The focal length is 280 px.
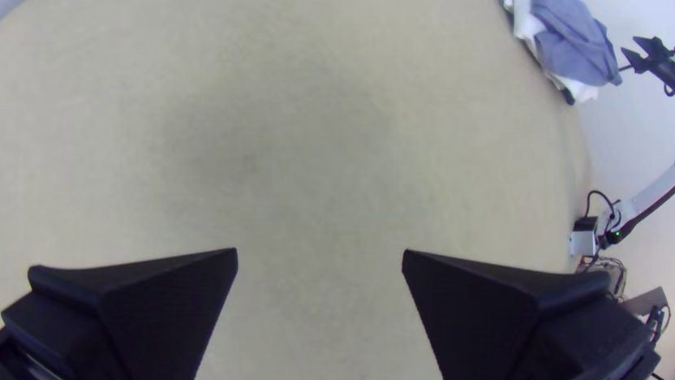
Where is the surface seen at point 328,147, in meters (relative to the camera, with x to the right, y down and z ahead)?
(-0.007, -0.035, 0.227)

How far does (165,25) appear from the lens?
17.9cm

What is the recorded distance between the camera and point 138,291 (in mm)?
47

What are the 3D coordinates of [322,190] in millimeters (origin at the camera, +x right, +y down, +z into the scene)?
(-12, 0, 222)

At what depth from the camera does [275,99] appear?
21.3 cm

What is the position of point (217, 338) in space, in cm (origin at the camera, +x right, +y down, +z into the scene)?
(-9.0, 11.5, 17.8)

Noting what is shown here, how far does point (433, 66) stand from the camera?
28.7cm

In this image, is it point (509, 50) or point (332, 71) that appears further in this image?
point (509, 50)

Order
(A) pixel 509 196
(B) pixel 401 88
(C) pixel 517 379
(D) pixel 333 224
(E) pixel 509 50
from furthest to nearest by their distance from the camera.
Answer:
(E) pixel 509 50 > (A) pixel 509 196 > (B) pixel 401 88 > (D) pixel 333 224 > (C) pixel 517 379

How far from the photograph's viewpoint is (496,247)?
1.000 feet

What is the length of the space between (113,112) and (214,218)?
12.0 cm

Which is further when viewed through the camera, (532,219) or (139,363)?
(532,219)

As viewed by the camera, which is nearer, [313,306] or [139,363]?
[139,363]

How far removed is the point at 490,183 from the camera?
0.307 metres

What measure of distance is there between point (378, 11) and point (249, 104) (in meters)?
0.187

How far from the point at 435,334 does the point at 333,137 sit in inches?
6.99

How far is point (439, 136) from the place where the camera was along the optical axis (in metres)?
0.278

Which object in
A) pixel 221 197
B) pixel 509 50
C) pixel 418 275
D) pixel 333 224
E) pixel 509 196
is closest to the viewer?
pixel 418 275

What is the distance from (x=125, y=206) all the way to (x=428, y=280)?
0.654 ft

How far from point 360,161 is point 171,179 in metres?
0.153

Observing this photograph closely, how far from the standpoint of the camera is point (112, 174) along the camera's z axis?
0.158m

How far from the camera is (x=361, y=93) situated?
24.5cm

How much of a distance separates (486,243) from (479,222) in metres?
0.029
